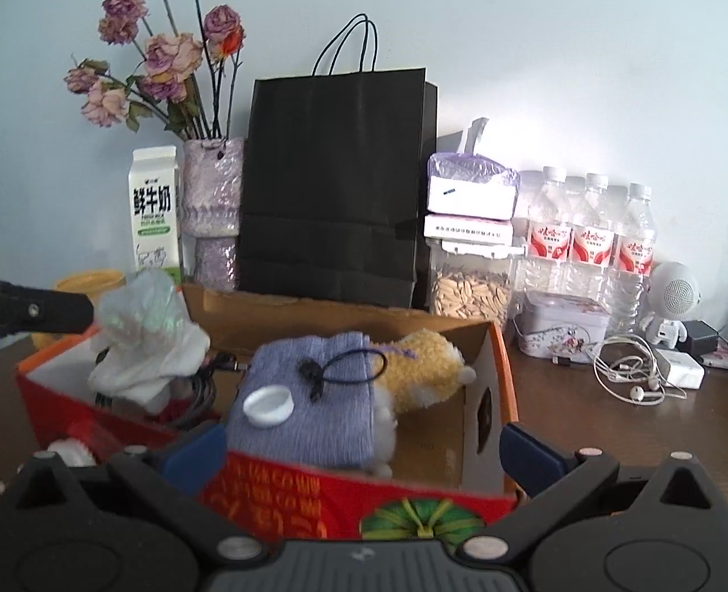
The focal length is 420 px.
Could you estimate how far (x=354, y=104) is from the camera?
1.629ft

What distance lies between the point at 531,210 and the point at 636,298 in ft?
0.640

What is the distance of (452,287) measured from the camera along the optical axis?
49.9 cm

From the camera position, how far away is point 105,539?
4.8cm

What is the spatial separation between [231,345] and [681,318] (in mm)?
590

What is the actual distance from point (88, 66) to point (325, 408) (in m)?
0.706

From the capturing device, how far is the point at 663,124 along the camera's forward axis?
0.456m

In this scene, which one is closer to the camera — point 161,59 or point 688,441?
point 688,441

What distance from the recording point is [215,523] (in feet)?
0.193

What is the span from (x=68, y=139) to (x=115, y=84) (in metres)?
0.500

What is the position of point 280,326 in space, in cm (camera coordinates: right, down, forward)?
(-8.3, 3.0, 41.2)

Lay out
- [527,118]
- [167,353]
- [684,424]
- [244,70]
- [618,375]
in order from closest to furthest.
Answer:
[167,353]
[684,424]
[618,375]
[527,118]
[244,70]

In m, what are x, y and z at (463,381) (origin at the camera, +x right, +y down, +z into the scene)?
(0.072, 0.061, 0.294)

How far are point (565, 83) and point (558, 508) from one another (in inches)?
23.64

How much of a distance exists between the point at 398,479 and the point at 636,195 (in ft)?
1.590

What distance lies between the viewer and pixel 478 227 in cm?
44.0

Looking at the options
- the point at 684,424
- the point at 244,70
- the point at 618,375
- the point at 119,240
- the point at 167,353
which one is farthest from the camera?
the point at 119,240

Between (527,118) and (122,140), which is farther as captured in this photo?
(122,140)

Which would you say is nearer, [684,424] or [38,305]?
[38,305]

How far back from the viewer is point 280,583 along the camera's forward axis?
4.6cm

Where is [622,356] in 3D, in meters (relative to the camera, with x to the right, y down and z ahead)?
(0.321, 0.069, 0.446)

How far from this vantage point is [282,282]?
1.906 feet

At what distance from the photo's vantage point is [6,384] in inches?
12.59
